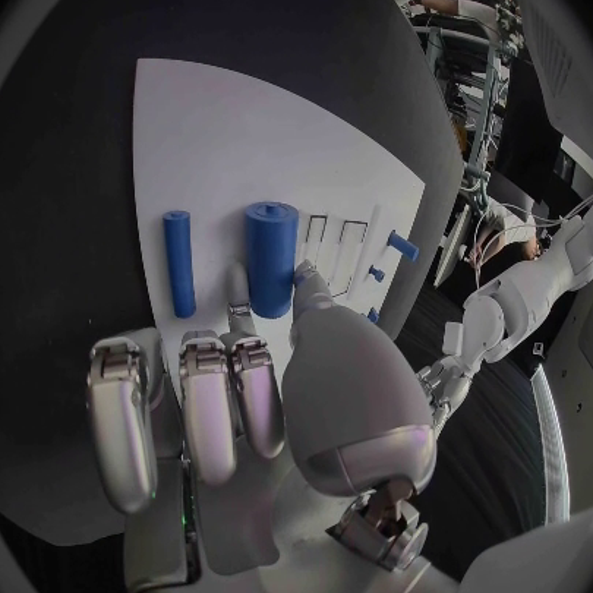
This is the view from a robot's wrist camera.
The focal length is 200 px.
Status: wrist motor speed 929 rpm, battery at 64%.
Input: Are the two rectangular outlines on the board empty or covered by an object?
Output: Empty
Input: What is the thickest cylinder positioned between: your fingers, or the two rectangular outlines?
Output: Between your fingers
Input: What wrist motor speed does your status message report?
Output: The wrist motor speed is reported as 929 rpm.
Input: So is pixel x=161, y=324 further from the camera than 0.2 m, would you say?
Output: No
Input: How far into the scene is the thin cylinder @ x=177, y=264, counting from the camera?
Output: 0.094 m
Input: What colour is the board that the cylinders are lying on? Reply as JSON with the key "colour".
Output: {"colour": "white"}
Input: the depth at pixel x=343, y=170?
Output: 0.160 m
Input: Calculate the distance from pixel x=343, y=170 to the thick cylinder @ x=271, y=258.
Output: 0.101 m
